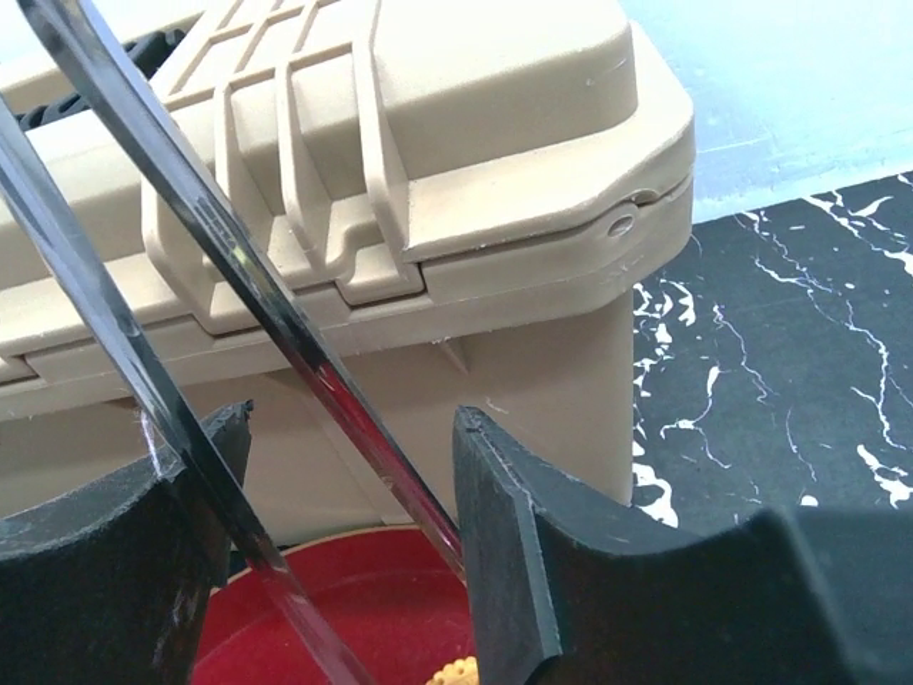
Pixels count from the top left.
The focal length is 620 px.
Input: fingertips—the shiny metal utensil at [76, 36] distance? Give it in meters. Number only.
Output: 0.097
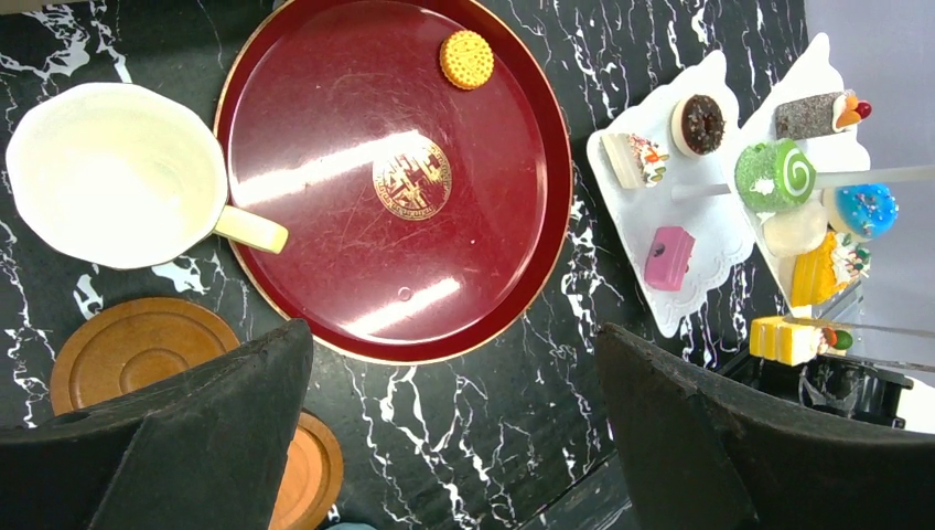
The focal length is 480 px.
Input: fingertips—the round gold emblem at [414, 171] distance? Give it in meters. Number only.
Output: 0.267
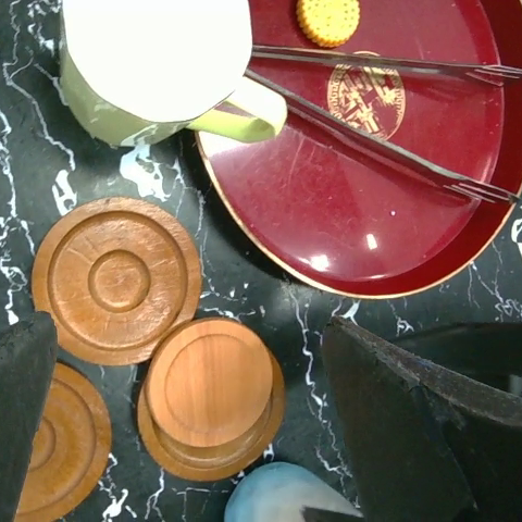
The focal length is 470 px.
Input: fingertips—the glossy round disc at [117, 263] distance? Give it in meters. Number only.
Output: 0.165
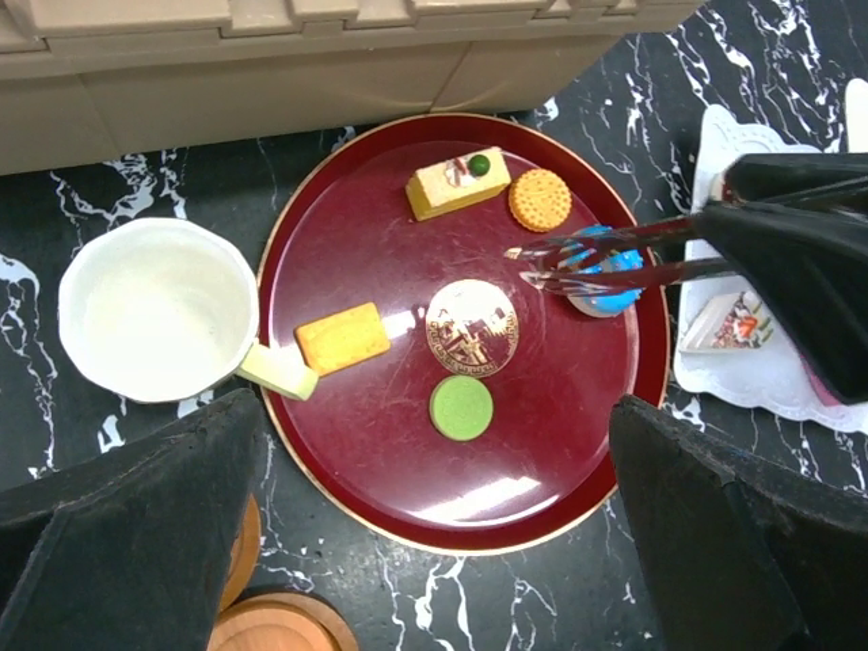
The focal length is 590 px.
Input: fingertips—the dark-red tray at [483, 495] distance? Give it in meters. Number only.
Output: 0.277
